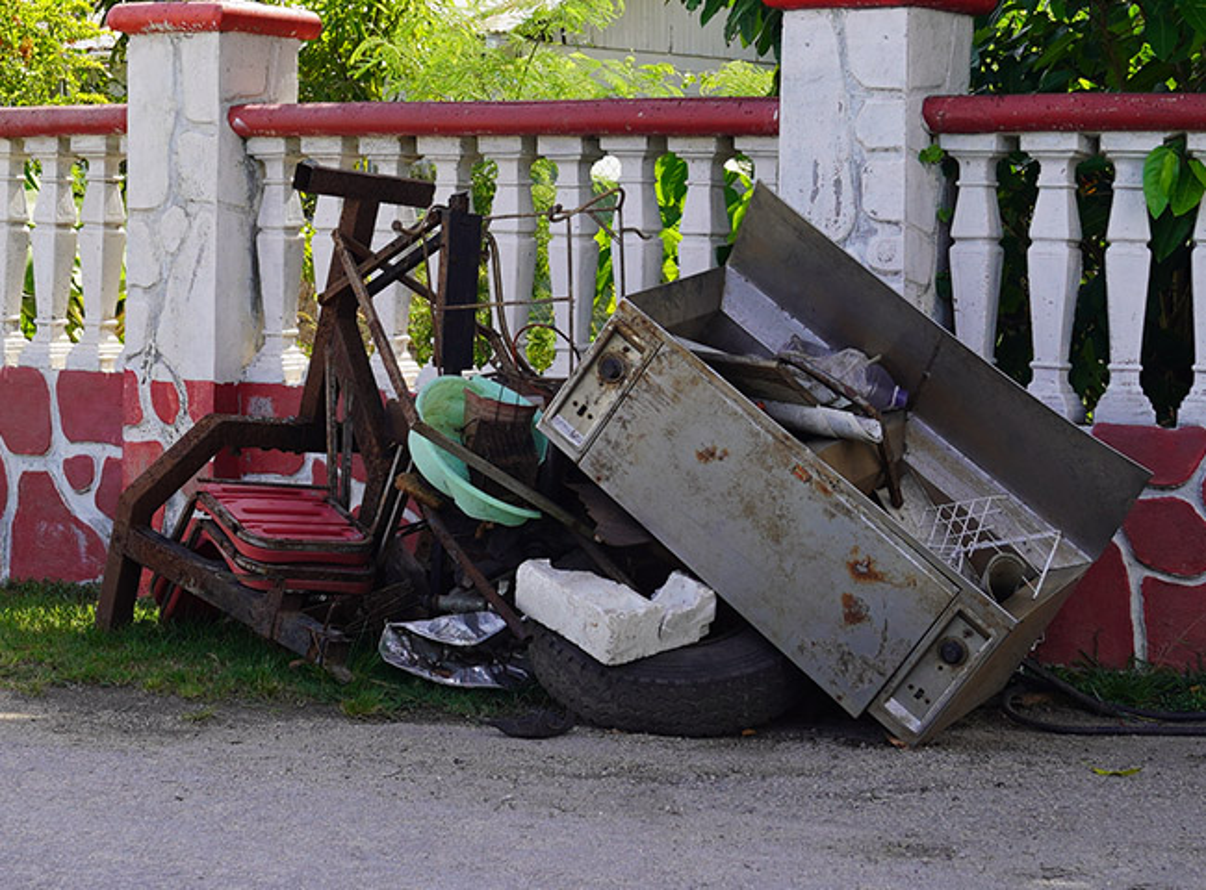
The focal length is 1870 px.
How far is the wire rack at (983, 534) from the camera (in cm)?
489.8
